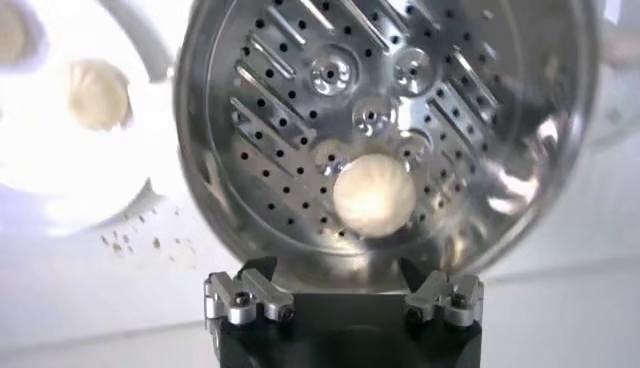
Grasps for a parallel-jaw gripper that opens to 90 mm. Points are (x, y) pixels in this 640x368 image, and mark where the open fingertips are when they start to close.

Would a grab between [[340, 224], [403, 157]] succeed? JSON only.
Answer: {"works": true}

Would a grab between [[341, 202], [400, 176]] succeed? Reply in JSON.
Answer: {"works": false, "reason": "too_narrow"}

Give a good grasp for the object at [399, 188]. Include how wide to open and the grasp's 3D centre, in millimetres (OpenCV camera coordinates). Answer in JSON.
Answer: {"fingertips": [[331, 218], [415, 166]], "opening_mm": 90, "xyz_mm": [45, 7, 301]}

